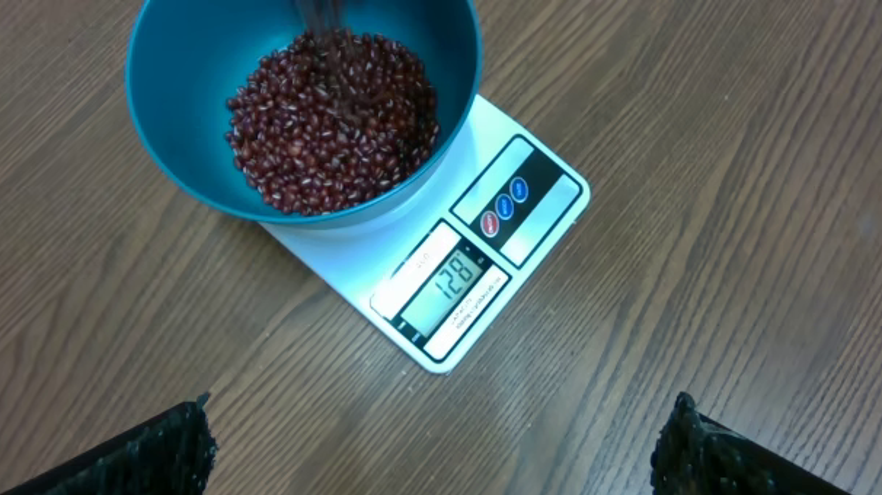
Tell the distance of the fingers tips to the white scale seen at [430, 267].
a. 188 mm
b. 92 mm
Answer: a
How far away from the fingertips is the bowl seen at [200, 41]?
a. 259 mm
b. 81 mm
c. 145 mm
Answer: a
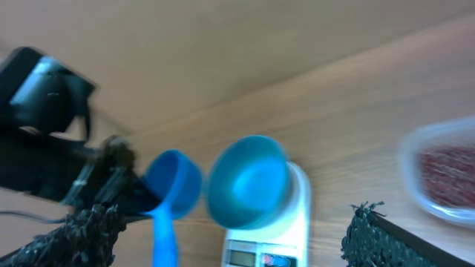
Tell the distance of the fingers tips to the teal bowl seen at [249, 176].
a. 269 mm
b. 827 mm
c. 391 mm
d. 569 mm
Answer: c
